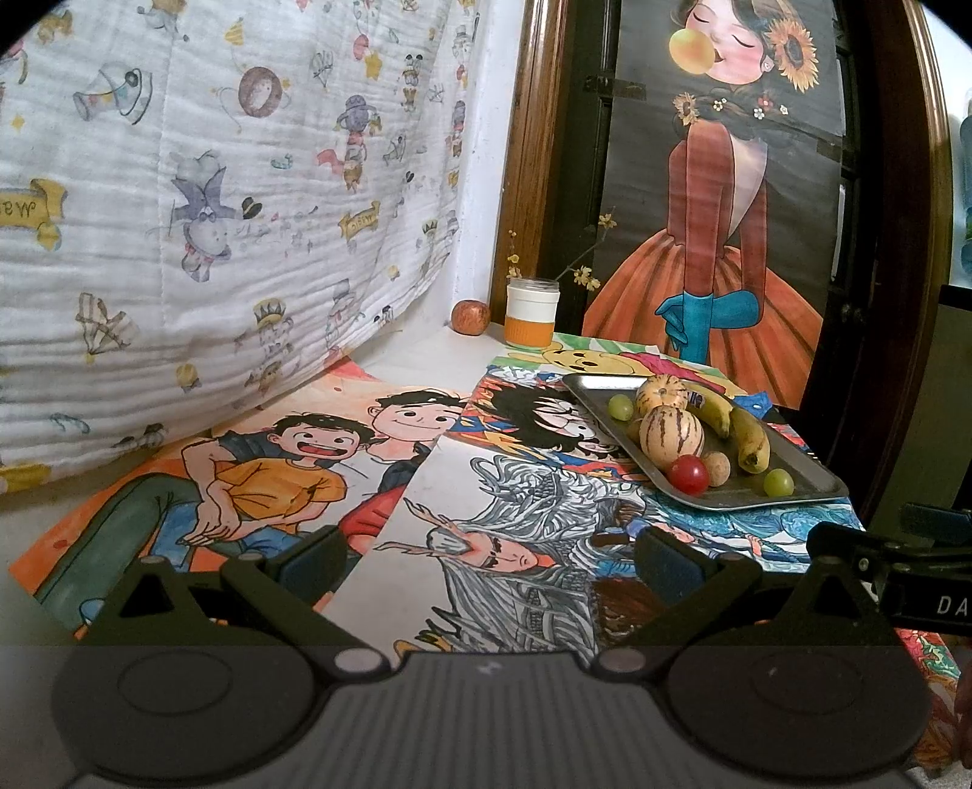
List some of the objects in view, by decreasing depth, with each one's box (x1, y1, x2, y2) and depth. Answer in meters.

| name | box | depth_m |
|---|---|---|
| colorful cartoon poster | [583, 0, 844, 408] | 0.812 |
| red apple | [451, 300, 490, 336] | 0.722 |
| colorful cartoon poster | [491, 333, 747, 397] | 0.704 |
| orange and white jar | [504, 277, 560, 350] | 0.669 |
| yellow banana | [682, 380, 733, 439] | 0.444 |
| green grape | [608, 394, 634, 422] | 0.432 |
| colorful cartoon poster | [449, 365, 647, 481] | 0.415 |
| yellow banana | [730, 407, 770, 474] | 0.346 |
| gray metal tray | [563, 374, 849, 512] | 0.328 |
| striped small pumpkin | [640, 405, 705, 472] | 0.311 |
| colorful cartoon poster | [11, 364, 465, 631] | 0.303 |
| green grape | [764, 469, 794, 498] | 0.295 |
| red tomato | [666, 455, 710, 495] | 0.287 |
| colorful cartoon poster | [324, 436, 861, 662] | 0.218 |

